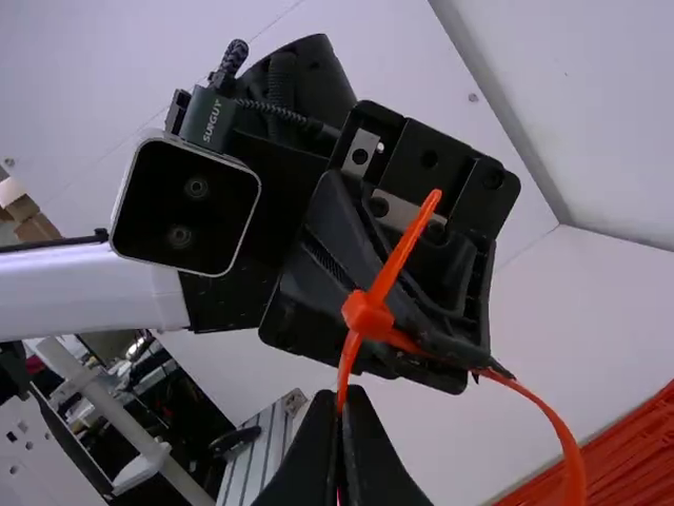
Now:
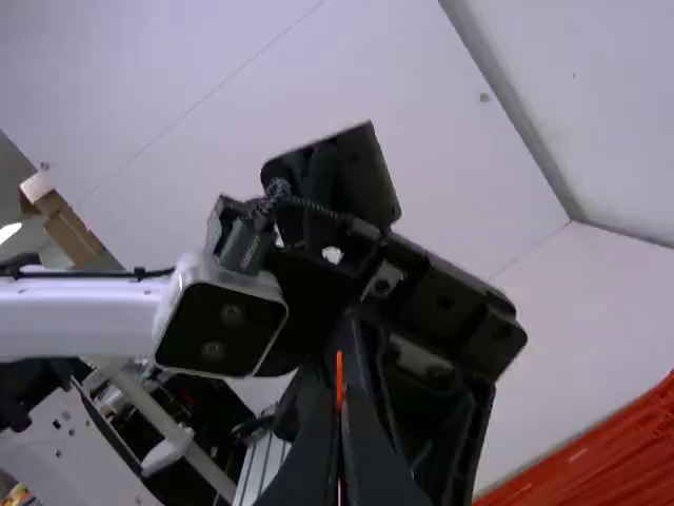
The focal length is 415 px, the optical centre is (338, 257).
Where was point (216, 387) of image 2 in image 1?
[195, 397]
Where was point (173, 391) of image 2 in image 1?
[149, 403]
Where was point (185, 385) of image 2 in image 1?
[162, 394]
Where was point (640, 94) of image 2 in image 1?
[635, 91]
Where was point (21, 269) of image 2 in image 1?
moved
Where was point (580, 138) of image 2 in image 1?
[571, 139]
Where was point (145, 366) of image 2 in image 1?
[121, 376]
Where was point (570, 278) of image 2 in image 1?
[562, 282]
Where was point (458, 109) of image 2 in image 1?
[447, 109]
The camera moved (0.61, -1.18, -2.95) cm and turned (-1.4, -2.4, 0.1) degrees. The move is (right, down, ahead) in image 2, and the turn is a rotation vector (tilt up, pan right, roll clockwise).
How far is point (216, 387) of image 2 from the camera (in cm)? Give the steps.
In image 1: (195, 397)
Lens distortion: small
Corrected for the turn = (195, 397) rotated by (1.4, 2.4, -0.1) degrees = (215, 384)
Shift in y = 384 - 387 = -3 px, too small to triangulate
Estimated depth ≈ 179.4 cm
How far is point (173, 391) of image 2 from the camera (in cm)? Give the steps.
In image 1: (149, 403)
Lens distortion: small
Corrected for the turn = (149, 403) rotated by (1.4, 2.4, -0.1) degrees = (171, 390)
Shift in x = 171 - 173 = -2 px, too small to triangulate
Estimated depth ≈ 173.7 cm
